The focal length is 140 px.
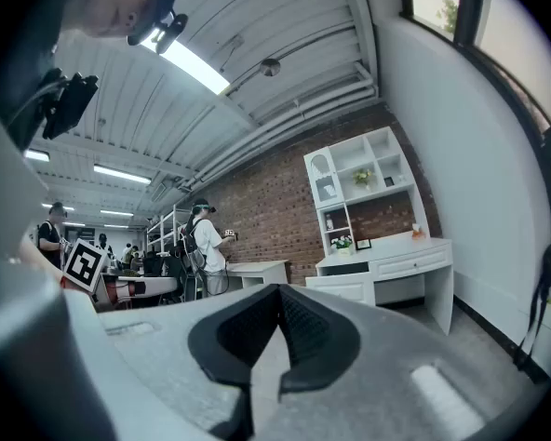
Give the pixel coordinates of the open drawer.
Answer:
[337, 287]

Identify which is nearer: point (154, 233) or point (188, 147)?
point (188, 147)

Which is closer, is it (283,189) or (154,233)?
(283,189)

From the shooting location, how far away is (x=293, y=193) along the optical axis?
1.93 m

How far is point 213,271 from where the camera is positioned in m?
1.35

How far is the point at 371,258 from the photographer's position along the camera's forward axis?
34.24 inches

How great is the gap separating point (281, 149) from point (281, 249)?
5.111 feet

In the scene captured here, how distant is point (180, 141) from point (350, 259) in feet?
10.00

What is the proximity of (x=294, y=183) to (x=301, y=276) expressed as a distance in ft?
4.20

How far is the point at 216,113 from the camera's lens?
1.67m

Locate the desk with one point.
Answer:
(400, 254)

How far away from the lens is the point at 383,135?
3.702 feet

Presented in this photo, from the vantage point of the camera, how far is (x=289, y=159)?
198.8 centimetres

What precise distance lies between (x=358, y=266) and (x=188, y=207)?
396.5 centimetres

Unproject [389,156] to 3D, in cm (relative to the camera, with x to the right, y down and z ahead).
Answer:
(110.8, -61.1, 105.4)

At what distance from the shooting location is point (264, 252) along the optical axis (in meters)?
2.11

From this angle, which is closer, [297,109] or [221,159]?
[297,109]

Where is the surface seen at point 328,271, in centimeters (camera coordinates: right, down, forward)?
(51.1, 50.1, 129.0)

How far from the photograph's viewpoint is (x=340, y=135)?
1.61 metres
